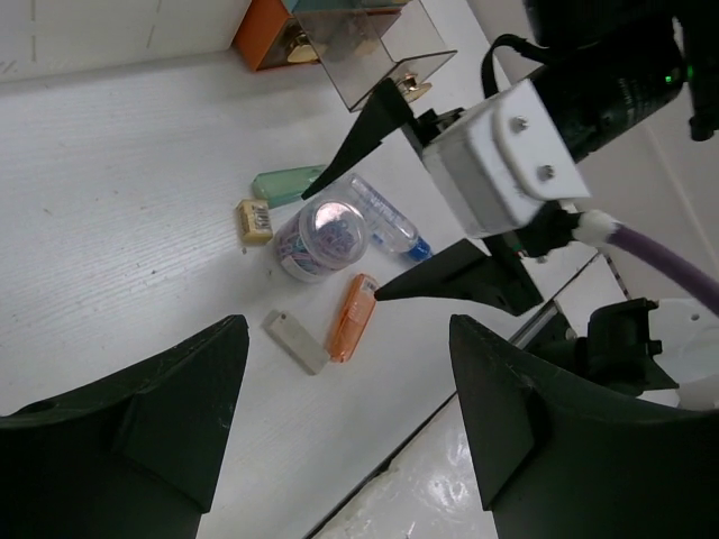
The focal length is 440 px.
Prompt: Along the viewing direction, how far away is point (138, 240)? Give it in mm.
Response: 306 mm

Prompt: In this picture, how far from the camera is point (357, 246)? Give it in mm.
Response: 366 mm

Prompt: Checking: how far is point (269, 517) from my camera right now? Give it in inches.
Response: 11.9 in

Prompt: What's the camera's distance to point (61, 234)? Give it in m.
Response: 0.279 m

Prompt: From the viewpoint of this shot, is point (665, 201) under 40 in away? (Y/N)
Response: Y

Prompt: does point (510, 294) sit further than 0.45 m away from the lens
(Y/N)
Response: N

